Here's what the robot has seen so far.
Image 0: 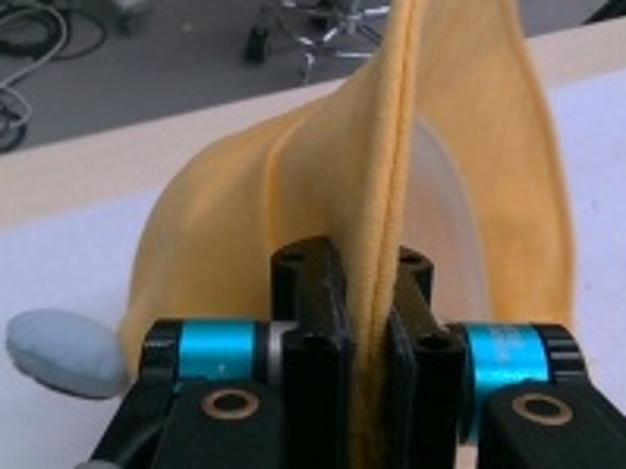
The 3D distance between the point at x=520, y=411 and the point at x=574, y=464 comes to 0.9cm.
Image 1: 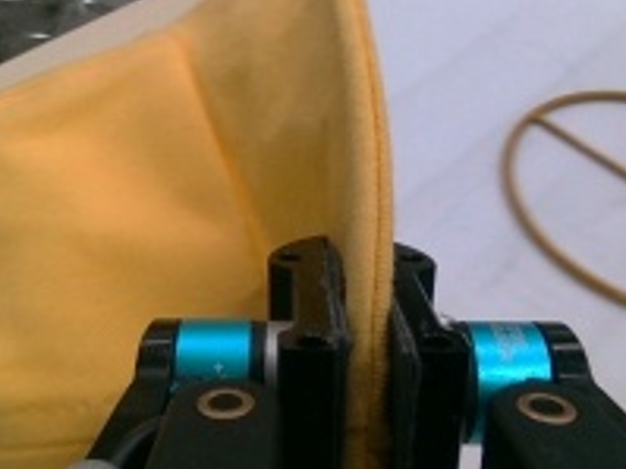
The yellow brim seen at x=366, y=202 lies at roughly 10.1cm from the camera.
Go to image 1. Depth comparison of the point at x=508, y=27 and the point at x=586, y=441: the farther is the point at x=508, y=27.
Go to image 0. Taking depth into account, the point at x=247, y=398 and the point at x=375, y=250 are 3.2cm apart.
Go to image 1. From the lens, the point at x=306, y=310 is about 8.9cm away.
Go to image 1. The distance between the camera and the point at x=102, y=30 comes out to 45.4cm.
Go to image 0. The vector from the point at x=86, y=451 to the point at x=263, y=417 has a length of 21.2cm.
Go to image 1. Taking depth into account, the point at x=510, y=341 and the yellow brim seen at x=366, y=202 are 2.9cm apart.
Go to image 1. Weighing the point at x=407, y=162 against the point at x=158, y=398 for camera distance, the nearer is the point at x=158, y=398.
